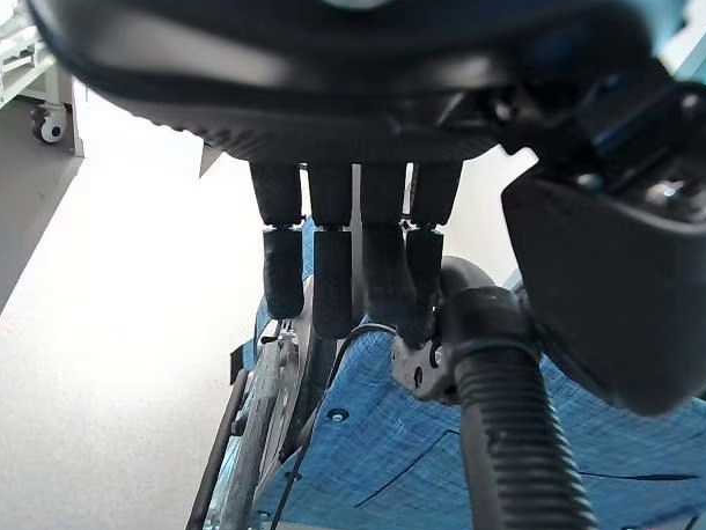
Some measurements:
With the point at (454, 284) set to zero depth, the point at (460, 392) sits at -2.1 cm.
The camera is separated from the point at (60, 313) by 84.9 cm.
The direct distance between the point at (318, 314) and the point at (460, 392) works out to 5.7 cm.
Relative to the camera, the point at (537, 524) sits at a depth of 7.8 cm.
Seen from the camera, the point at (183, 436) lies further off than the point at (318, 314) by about 57.9 cm.
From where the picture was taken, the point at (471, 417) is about 10.5 cm away.
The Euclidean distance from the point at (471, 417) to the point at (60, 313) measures 104.0 cm.
